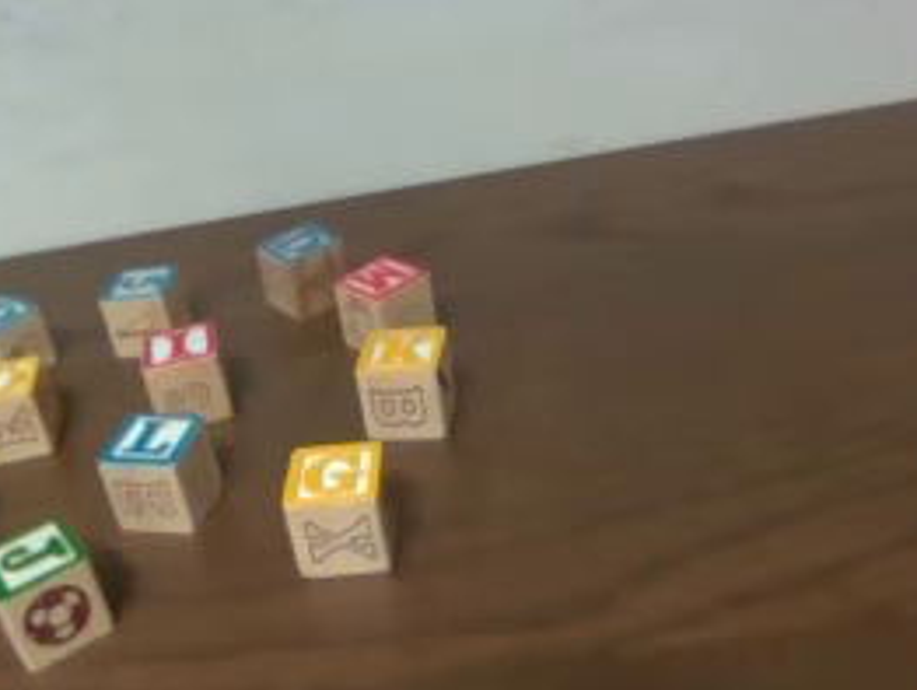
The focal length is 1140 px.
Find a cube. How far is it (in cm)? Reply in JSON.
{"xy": [40, 579], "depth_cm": 34.1}
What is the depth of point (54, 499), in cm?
42.6
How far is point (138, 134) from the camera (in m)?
0.605
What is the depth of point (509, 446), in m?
0.402
